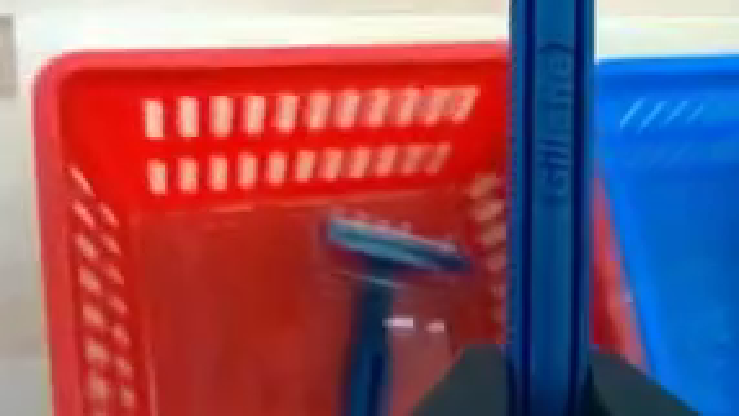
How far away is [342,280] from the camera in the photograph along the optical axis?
0.716 feet

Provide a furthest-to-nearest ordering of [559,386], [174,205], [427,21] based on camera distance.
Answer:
[427,21] → [174,205] → [559,386]

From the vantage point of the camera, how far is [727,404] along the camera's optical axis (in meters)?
0.24

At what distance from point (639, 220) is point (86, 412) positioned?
165mm

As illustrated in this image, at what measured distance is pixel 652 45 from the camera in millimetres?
274

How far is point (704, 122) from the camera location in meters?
0.23

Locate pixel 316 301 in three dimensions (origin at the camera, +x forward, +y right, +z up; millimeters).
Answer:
(215, -13, -24)

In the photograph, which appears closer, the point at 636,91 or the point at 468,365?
the point at 468,365

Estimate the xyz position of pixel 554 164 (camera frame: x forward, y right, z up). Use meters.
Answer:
(0.089, 0.020, 0.005)

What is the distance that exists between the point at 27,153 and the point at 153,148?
0.134 ft

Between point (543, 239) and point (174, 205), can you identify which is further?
point (174, 205)

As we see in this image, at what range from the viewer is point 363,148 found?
0.688 ft

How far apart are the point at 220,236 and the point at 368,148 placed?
0.142 ft

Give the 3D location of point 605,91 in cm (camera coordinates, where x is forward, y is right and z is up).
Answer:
(20.6, 6.0, 2.9)

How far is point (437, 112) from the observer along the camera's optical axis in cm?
20.3

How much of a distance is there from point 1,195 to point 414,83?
0.335 feet

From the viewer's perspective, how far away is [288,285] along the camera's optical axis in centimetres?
21.5

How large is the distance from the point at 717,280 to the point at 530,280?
0.18 meters

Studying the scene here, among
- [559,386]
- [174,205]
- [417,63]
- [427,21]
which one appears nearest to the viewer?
[559,386]

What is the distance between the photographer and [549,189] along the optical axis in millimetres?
88

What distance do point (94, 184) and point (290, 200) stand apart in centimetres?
5.3

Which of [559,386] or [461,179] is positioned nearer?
[559,386]

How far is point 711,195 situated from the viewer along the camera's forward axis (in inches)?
10.05
